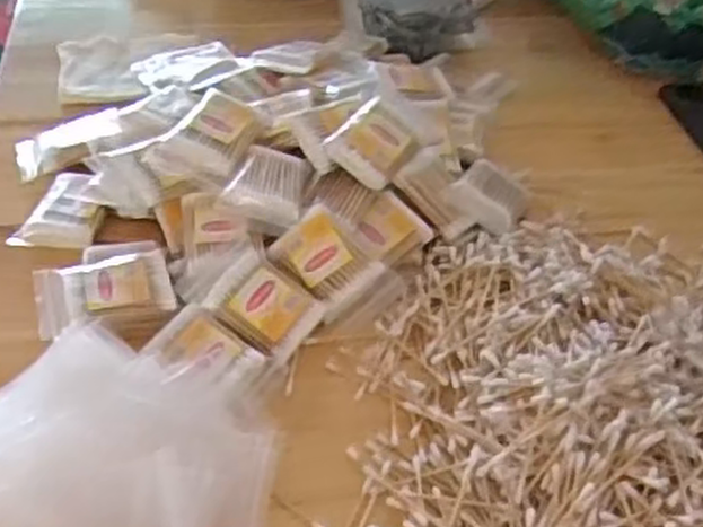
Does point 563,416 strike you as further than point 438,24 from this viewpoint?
No

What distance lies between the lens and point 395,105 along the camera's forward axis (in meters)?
0.709

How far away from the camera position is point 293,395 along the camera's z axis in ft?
1.921

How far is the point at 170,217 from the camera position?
0.675m

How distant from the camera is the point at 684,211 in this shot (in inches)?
28.10

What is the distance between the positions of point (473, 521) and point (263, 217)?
254 millimetres

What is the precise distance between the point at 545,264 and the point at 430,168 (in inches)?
5.06

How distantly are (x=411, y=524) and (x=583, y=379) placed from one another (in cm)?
13.2

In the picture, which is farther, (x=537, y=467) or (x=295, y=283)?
(x=295, y=283)

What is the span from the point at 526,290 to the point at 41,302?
0.329 m

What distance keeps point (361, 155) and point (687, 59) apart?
412mm

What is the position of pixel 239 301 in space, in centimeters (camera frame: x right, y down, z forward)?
(-7.5, 2.6, 60.7)

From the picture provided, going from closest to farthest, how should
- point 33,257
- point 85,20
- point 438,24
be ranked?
point 33,257 < point 438,24 < point 85,20

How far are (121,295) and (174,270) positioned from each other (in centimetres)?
4.7

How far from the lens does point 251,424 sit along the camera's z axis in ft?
1.822

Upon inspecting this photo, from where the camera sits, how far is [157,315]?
1.977 ft

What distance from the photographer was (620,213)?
71.0cm

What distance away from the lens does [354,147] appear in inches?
25.92

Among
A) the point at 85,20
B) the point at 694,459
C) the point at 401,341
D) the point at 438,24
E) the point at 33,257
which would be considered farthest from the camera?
the point at 85,20

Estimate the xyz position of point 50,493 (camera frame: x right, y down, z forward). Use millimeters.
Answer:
(-167, 128, 502)

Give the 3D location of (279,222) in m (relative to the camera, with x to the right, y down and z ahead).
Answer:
(-0.052, -0.029, 0.640)

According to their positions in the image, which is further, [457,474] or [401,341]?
[401,341]

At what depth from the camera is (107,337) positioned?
0.572m
